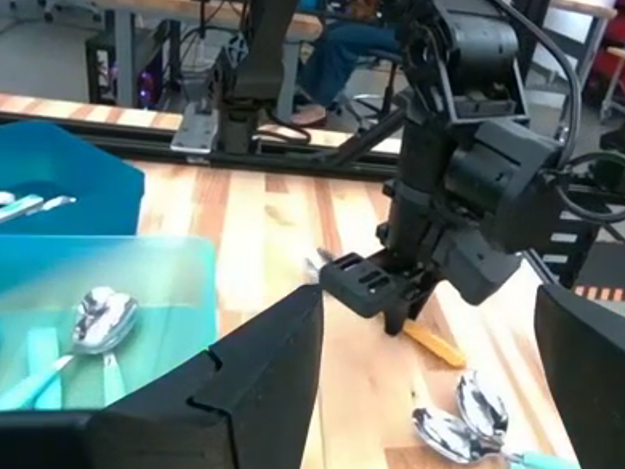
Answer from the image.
(1) Across and up/down, how far is the thick teal handle at x=553, y=466 from where the TCP is pointing?
Solution: right 0.112 m / down 0.239 m
(2) how far forward along the gripper's axis is the thick teal handle at x=553, y=466 relative to the finger tips
Solution: 0.191 m
